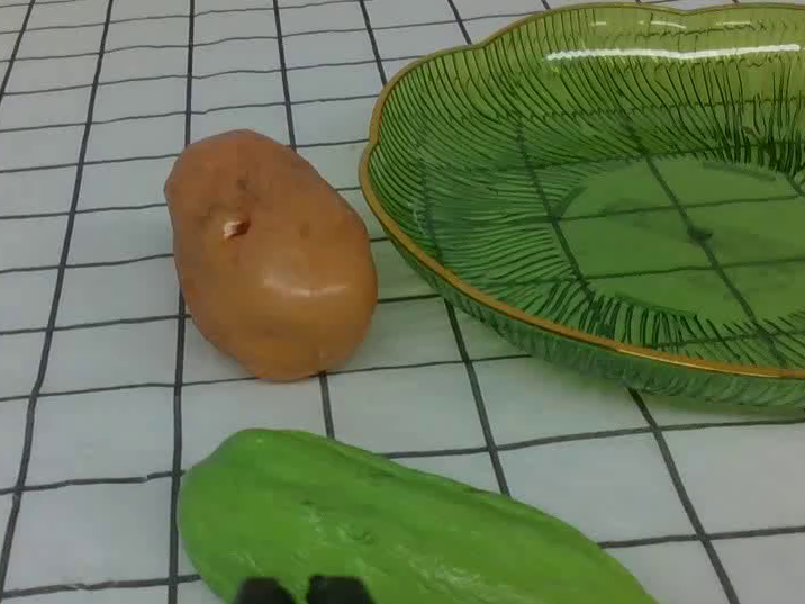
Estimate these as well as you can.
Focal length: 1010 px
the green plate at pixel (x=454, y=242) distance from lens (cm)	38.3
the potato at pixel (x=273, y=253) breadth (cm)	6.2
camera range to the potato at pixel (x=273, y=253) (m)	0.297
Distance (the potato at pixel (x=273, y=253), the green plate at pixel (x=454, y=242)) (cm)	11.1
